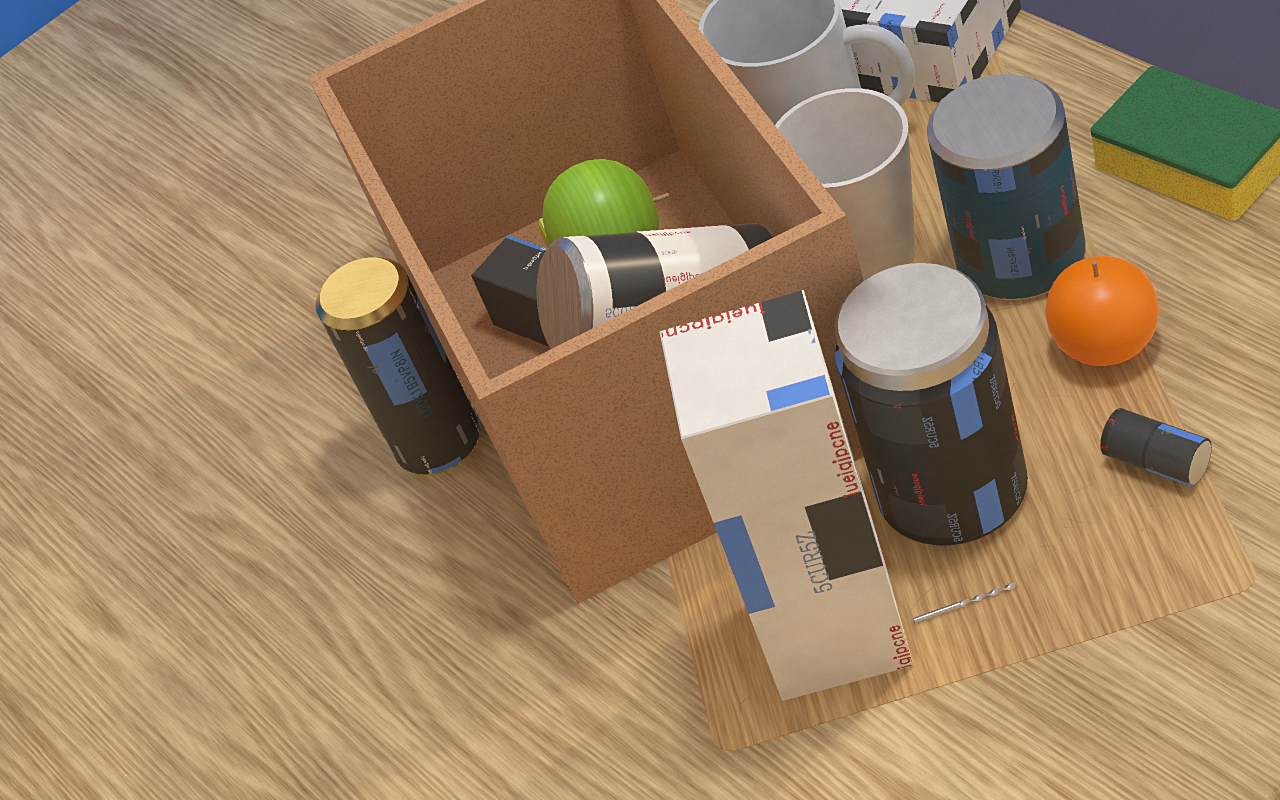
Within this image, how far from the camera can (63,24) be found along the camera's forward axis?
167.5cm

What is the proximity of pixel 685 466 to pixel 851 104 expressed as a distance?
24.9 cm

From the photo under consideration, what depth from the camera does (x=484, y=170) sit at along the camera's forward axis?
52.69 inches

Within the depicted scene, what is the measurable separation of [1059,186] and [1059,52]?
0.687 feet

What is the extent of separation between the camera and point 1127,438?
3.676ft

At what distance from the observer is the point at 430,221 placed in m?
1.347

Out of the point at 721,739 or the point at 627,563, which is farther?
the point at 627,563

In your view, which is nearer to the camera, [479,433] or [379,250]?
[479,433]

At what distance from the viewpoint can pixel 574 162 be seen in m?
1.362

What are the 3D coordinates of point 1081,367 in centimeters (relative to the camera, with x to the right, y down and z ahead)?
(24.0, -1.8, 118.9)

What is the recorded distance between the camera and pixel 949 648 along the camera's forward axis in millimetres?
1093

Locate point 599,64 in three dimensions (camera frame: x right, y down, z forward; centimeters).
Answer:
(-2.4, -20.2, 132.1)

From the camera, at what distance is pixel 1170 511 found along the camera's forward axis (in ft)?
3.650

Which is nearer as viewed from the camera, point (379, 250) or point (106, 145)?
point (379, 250)

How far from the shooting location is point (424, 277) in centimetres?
111.9

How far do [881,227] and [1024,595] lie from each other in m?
0.239

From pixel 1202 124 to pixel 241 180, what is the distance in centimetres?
64.1

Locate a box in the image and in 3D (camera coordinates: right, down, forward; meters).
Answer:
(785,493), at (0.065, 0.042, 0.983)
